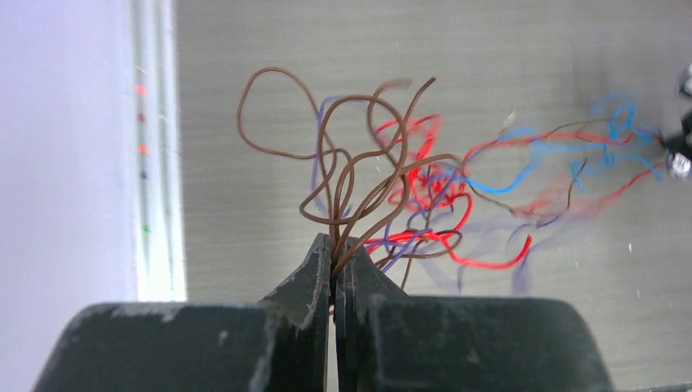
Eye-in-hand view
The picture puts the spot at pixel (192, 28) at a depth of 440 millimetres.
Seen from the camera, of the spot at pixel (358, 280) and the spot at pixel (662, 339) the further one is the spot at pixel (662, 339).
The estimated depth of the spot at pixel (227, 195) from the camera is 433 millimetres.
The camera is separated from the spot at pixel (265, 43) by 446 millimetres.
The estimated depth of the spot at pixel (452, 242) from the camera is 454 millimetres.
